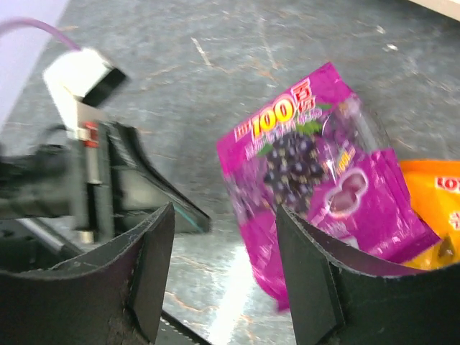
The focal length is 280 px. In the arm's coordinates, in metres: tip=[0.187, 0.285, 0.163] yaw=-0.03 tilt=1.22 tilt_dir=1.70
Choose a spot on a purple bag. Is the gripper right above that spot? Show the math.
Purple bag: at (297, 156)
Spot straight below the gripper: (269, 231)
Offset right in the image ≈ 0.029 m
Offset up in the image ≈ 0.057 m
Image right, in the arm's axes = (cos(yaw), sin(yaw)) = (cos(-0.03), sin(-0.03)) = (1.000, -0.030)
Image up, in the arm's axes = (-sin(yaw), cos(yaw)) = (0.030, 1.000)
Move = offset right · image right + offset up · image up = 0.029 · (1.000, -0.030) + 0.057 · (0.030, 1.000) = (0.031, 0.056) m
Target = tip + move = (0.187, 0.285) + (0.031, 0.056) = (0.218, 0.341) m
Distance to move = √(0.031² + 0.056²) = 0.064 m
Lined up (within 0.02 m)? 0.064 ≥ 0.02, so no
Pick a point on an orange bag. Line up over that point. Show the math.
Orange bag: at (432, 180)
Spot straight below the gripper: (269, 231)
Offset right in the image ≈ 0.118 m
Offset up in the image ≈ 0.029 m
Image right, in the arm's axes = (cos(yaw), sin(yaw)) = (cos(-0.03), sin(-0.03)) = (1.000, -0.030)
Image up, in the arm's axes = (-sin(yaw), cos(yaw)) = (0.030, 1.000)
Move = offset right · image right + offset up · image up = 0.118 · (1.000, -0.030) + 0.029 · (0.030, 1.000) = (0.119, 0.025) m
Target = tip + move = (0.187, 0.285) + (0.119, 0.025) = (0.306, 0.310) m
Distance to move = √(0.119² + 0.025²) = 0.122 m
Lined up already (within 0.02 m)? 0.122 ≥ 0.02, so no
